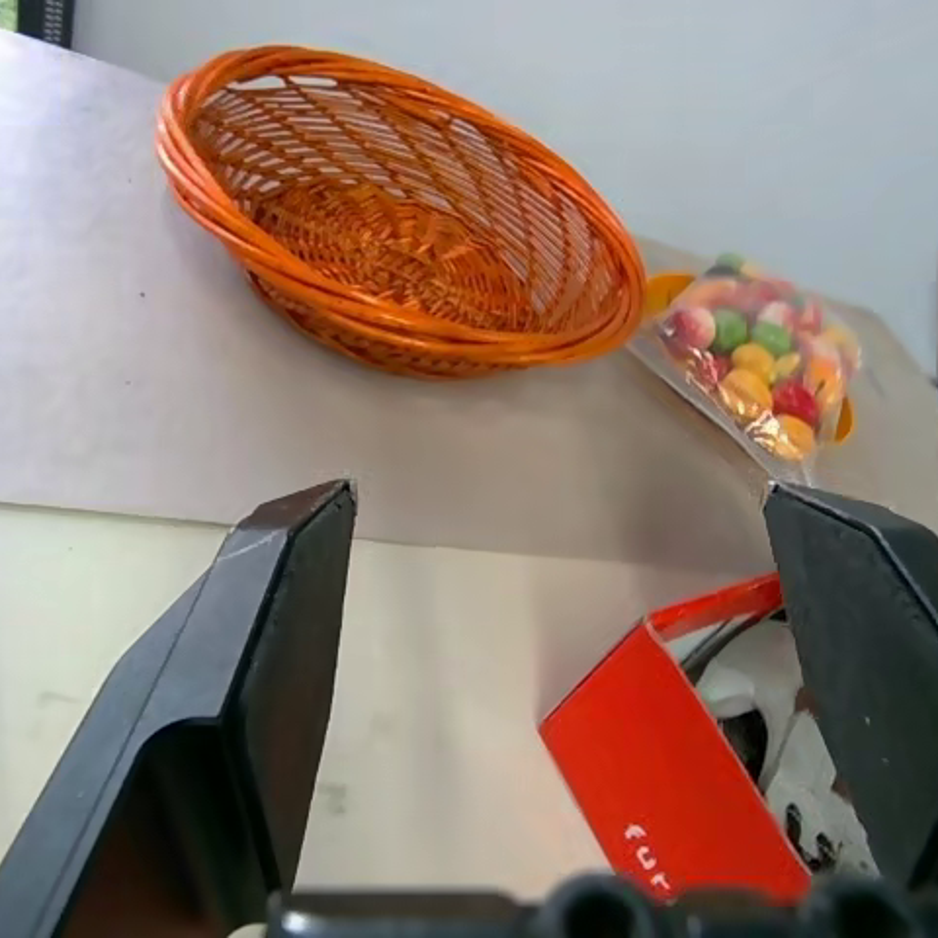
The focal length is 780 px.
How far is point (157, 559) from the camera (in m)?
0.248
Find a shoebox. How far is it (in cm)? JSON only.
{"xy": [677, 784], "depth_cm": 22.4}
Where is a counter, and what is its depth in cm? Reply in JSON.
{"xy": [51, 335], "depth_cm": 28.6}
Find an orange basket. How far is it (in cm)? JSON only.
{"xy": [399, 206], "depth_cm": 42.3}
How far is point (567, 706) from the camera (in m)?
0.259
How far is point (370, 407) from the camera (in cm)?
33.4
